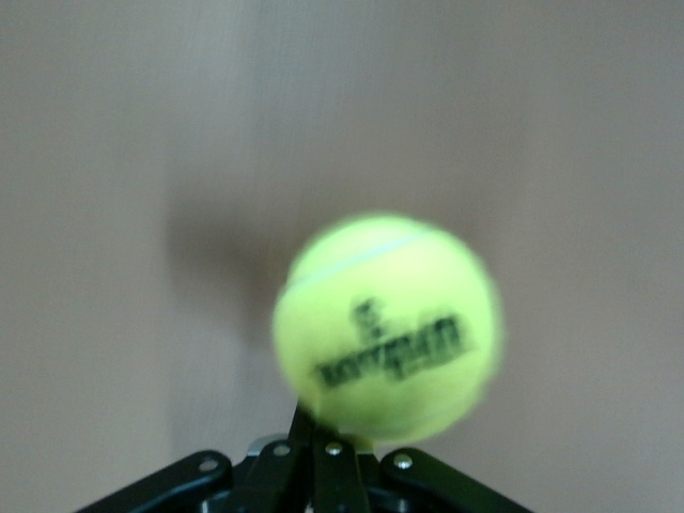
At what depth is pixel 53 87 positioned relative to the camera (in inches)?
5.35

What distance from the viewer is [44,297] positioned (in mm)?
150

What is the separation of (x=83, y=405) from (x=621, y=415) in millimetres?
231

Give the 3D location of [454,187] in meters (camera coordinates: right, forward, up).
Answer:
(0.042, 0.157, 0.028)

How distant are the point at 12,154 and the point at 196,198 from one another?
61 millimetres

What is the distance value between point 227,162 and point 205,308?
0.055m

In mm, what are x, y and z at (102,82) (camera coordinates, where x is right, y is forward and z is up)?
(-81, 137, 60)

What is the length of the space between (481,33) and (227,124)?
0.096 metres

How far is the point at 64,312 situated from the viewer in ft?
0.499

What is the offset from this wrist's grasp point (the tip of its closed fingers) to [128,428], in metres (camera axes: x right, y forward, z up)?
(-0.076, 0.000, -0.005)

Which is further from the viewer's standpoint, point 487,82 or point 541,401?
point 541,401

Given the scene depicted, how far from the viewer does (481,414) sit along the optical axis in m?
0.180

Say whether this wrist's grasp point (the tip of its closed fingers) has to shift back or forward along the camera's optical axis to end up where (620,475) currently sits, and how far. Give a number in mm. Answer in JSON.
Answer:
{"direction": "forward", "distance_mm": 31}

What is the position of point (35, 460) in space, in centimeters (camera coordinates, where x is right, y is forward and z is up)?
(-12.3, 16.3, -7.9)

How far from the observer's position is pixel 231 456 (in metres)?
0.172

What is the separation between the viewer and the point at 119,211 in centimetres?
14.6

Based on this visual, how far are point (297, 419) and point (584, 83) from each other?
0.161 meters

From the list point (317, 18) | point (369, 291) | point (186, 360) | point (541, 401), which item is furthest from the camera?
point (541, 401)

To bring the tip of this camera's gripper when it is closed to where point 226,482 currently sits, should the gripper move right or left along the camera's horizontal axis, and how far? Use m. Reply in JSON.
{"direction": "left", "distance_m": 0.021}

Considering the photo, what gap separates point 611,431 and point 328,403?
15.8 centimetres

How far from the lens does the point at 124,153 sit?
142mm

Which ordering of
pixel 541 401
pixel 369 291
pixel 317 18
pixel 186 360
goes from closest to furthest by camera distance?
1. pixel 369 291
2. pixel 317 18
3. pixel 186 360
4. pixel 541 401

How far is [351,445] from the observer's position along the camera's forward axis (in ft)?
0.394

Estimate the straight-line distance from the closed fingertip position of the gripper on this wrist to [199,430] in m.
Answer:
0.050

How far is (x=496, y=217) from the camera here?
16.1 centimetres

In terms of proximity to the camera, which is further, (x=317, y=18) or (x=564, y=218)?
(x=564, y=218)

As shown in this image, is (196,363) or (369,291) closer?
(369,291)
